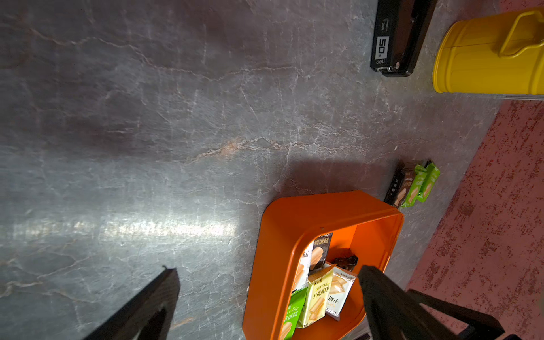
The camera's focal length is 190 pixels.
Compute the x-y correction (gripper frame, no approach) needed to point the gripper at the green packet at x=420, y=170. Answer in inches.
Aligning the claw with the green packet at x=420, y=170 in the gripper's frame takes 10.9 inches to the right and 2.9 inches down.
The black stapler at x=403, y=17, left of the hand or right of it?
For alignment with the black stapler at x=403, y=17, the direction of travel is right.
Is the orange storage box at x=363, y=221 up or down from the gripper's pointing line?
For pointing at the orange storage box at x=363, y=221, the required vertical shift in the gripper frame is down.
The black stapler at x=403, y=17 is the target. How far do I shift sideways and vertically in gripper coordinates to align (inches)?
To line the gripper up with the black stapler at x=403, y=17 in its own frame, it should move 4.9 inches to the right and 5.0 inches up.
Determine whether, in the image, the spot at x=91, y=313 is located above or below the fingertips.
The spot at x=91, y=313 appears below the fingertips in the image.
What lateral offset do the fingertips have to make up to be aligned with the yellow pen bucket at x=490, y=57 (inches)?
The lateral move that lines the hand up with the yellow pen bucket at x=490, y=57 is 10.5 inches to the right.
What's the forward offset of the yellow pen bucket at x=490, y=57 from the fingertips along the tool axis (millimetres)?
Along the tool axis, the yellow pen bucket at x=490, y=57 sits beyond the tool tip by 200 millimetres.
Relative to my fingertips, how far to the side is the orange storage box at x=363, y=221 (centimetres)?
Centering the tool tip on the orange storage box at x=363, y=221 calls for a sideways translation of 9.4 centimetres to the right.
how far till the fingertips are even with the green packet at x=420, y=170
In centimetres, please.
In the gripper's forward direction, the gap from the tips to the green packet at x=420, y=170 measures 25.1 centimetres.
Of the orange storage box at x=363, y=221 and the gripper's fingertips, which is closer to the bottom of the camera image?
The gripper's fingertips are nearer the bottom of the camera image than the orange storage box at x=363, y=221.
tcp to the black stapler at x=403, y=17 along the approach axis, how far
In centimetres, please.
Counting only the direction the gripper points, the black stapler at x=403, y=17 is ahead of the jaw tips by 15.8 centimetres.
